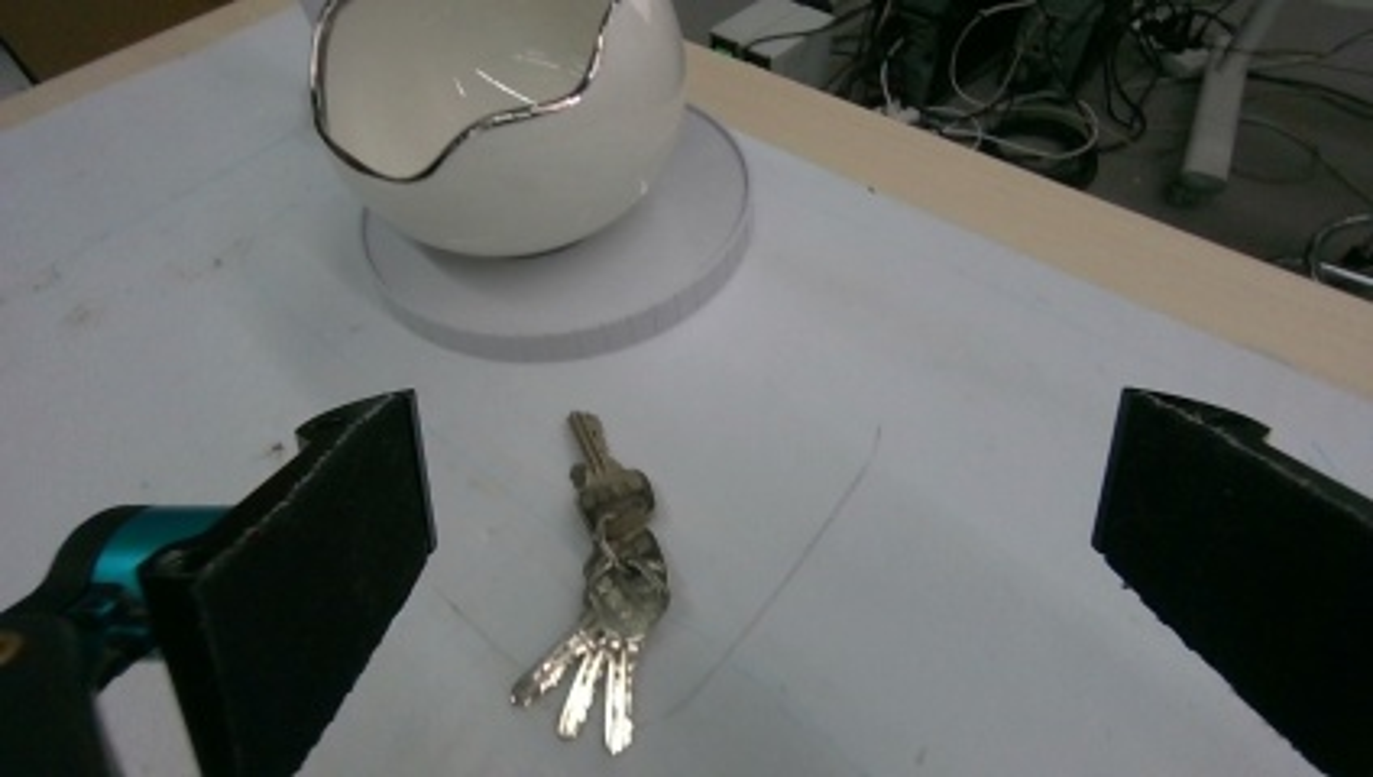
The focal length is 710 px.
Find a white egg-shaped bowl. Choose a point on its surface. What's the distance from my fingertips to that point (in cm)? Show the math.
Where the fingertips would meet: pixel (741, 428), depth: about 11.2 cm
White egg-shaped bowl: pixel (535, 166), depth: about 21.7 cm
Ahead = object depth - fingertip depth = 21.7 - 11.2 = 10.5 cm
Right of the fingertips: about -5.5 cm
Down from the fingertips: about -7.5 cm
Total distance = sqrt(ahead^2 + right^2 + down^2) = sqrt(10.5^2 + (-5.5)^2 + (-7.5)^2) = 14.0 cm
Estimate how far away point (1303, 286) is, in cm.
29.5
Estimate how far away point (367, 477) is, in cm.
7.4
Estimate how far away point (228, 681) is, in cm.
5.5
